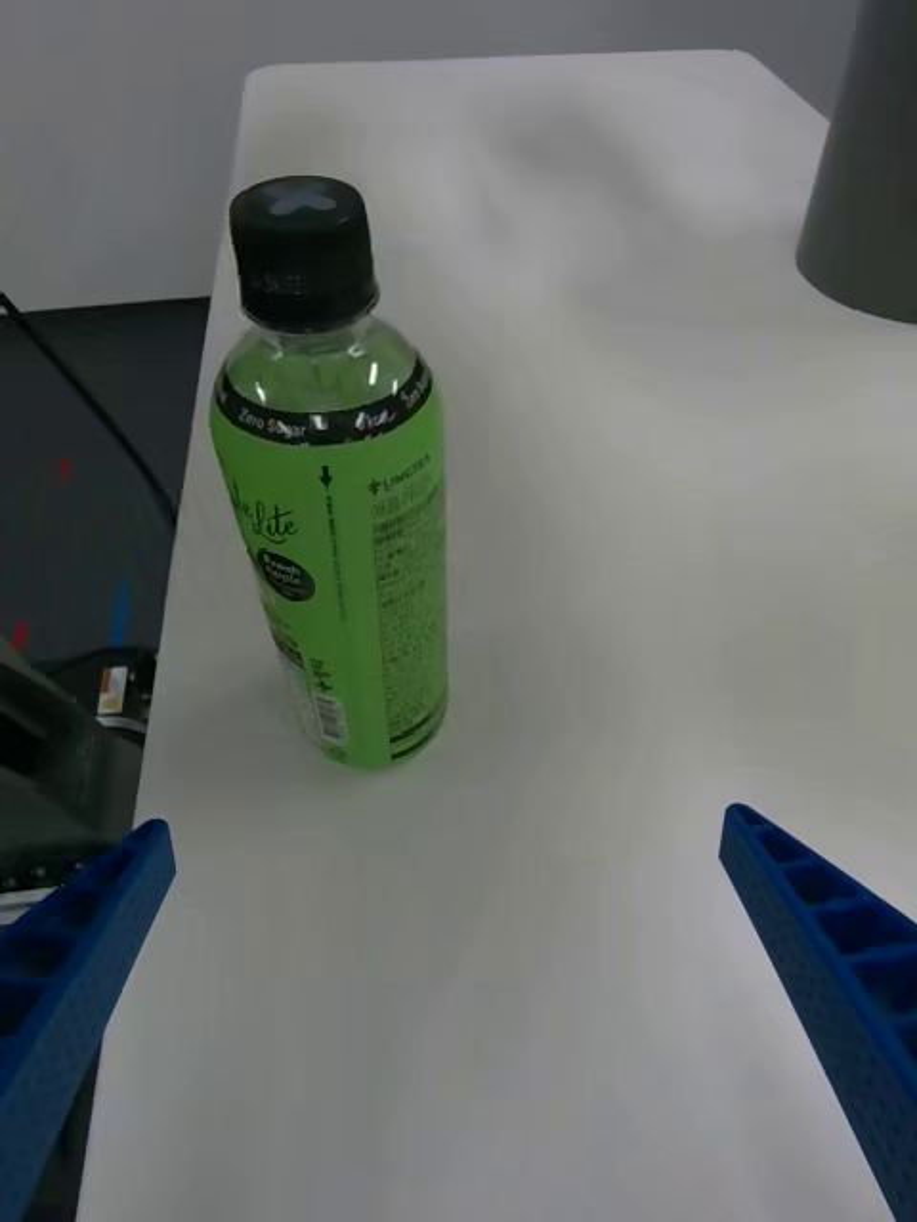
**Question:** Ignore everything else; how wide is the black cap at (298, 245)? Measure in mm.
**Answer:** 29 millimetres

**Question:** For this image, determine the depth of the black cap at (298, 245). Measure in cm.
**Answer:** 16 centimetres

